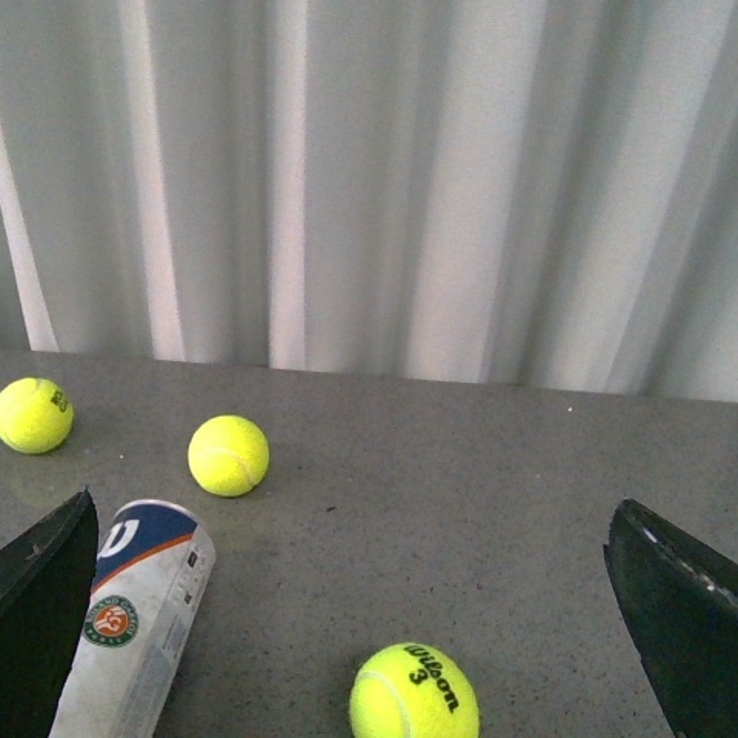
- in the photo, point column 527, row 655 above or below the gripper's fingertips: below
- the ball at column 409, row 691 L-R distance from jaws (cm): right 5.0
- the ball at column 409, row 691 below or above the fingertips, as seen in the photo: below
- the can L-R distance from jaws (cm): left 9.0
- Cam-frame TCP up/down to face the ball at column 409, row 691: down
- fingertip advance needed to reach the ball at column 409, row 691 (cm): 10.8
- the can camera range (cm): 37.0
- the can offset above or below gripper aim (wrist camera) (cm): down 21.1
